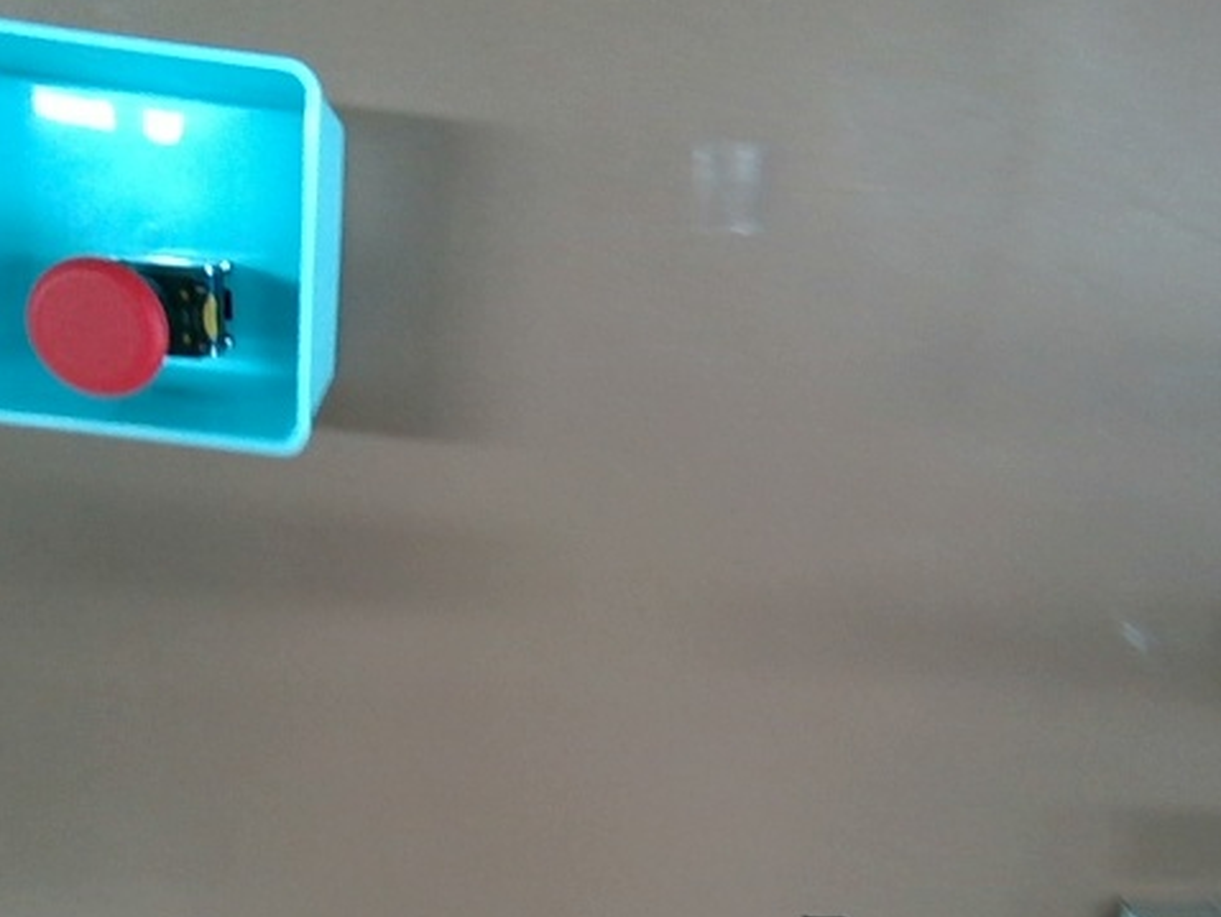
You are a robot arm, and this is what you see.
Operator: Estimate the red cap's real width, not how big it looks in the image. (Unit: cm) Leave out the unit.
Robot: 3.8
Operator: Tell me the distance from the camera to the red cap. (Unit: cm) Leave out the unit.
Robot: 27.7
